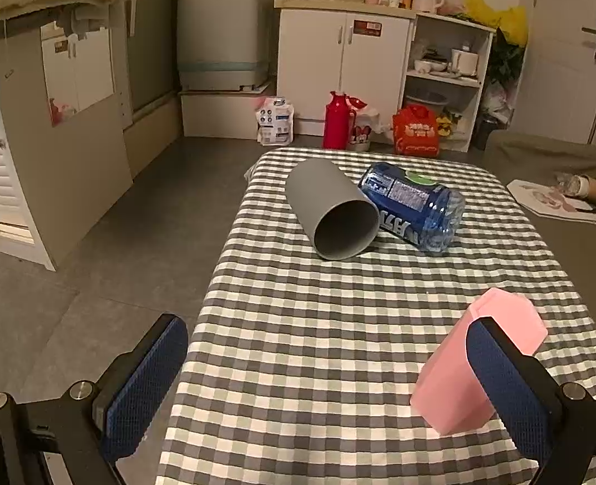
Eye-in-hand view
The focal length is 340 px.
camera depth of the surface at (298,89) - 1.76 m
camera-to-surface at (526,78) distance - 1.59 m
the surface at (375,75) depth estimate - 1.65 m
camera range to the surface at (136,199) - 1.34 m
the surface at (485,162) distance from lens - 0.98 m
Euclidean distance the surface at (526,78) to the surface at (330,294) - 2.17 m
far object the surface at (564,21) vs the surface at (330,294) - The surface at (564,21)
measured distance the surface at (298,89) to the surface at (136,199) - 1.05 m
